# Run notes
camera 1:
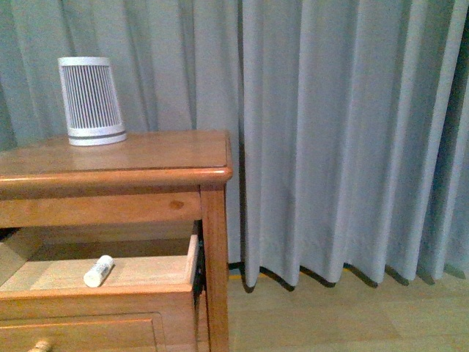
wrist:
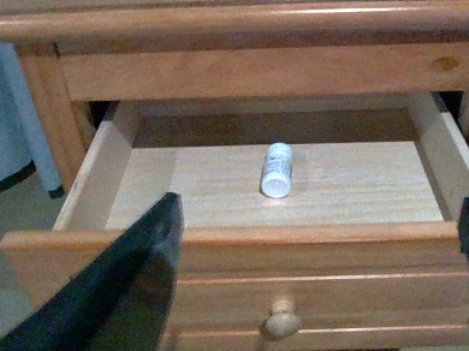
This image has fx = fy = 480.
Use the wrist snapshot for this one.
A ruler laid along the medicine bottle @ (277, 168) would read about 6.2 centimeters.
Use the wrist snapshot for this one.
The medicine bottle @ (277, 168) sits 48.5 centimeters from the camera.
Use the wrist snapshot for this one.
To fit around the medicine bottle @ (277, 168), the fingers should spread 3.0 centimeters.
